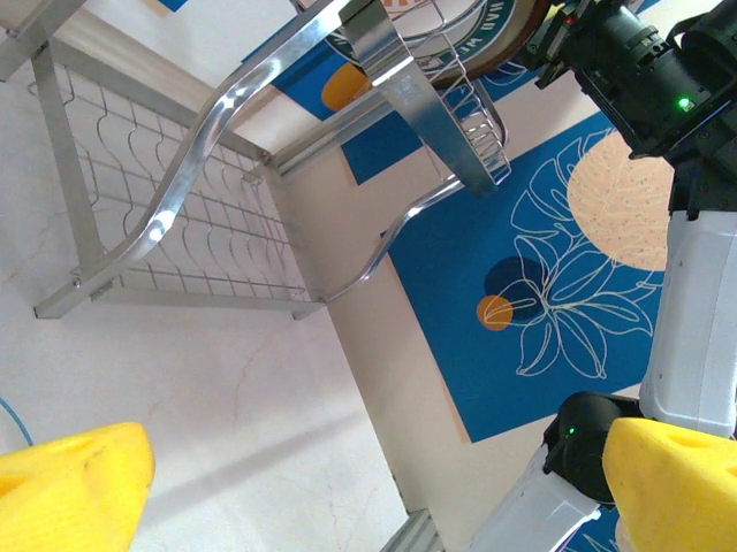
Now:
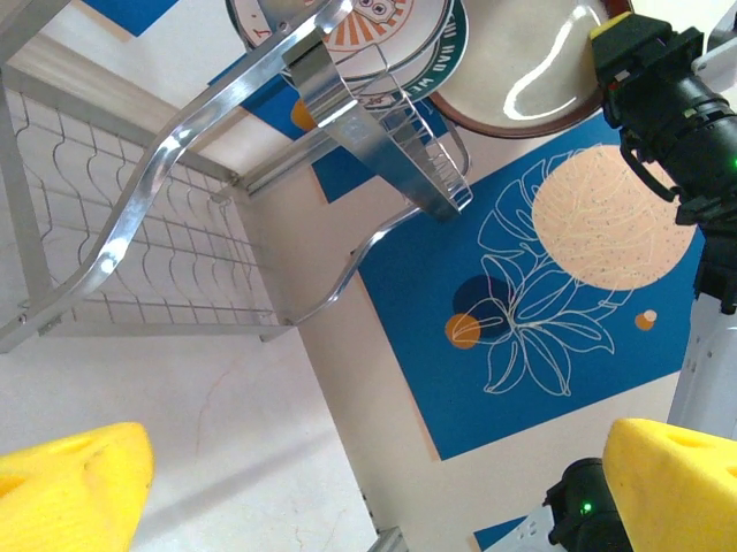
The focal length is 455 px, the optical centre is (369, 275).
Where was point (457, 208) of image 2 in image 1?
[495, 183]
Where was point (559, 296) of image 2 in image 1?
[595, 277]
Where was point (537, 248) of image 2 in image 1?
[572, 229]
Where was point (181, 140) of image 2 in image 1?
[236, 99]
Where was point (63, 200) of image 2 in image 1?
[107, 172]
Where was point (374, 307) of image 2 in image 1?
[404, 289]
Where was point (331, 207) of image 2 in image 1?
[360, 189]
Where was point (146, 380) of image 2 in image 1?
[187, 351]
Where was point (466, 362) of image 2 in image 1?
[498, 344]
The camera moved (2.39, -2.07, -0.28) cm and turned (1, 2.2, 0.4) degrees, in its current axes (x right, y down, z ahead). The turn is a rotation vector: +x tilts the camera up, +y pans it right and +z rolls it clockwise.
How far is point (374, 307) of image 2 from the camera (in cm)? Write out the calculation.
Match in image 1: (404, 289)
Lens distortion: small
Without the rotation = (404, 289) rotated by (-1, -2.2, -0.4) degrees = (387, 297)
Disparity in x = 387 - 374 = 13 px
Pixels from centre = 387 - 369 = 18 px
Depth = (focal length * move right - pixels from centre * move ahead) / disparity = (455 * 2.39 - 18 * (-0.28)) / 13 = (1087.45 - (-5.04)) / 13 = 1092.49 / 13 = 84.0 cm
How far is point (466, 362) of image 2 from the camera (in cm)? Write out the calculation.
Match in image 1: (498, 344)
Lens distortion: small
Without the rotation = (498, 344) rotated by (-1, -2.2, -0.4) degrees = (480, 351)
Disparity in x = 480 - 466 = 14 px
Pixels from centre = 480 - 369 = 111 px
Depth = (focal length * move right - pixels from centre * move ahead) / disparity = (455 * 2.39 - 111 * (-0.28)) / 14 = (1087.45 - (-31.08)) / 14 = 1118.53 / 14 = 79.9 cm
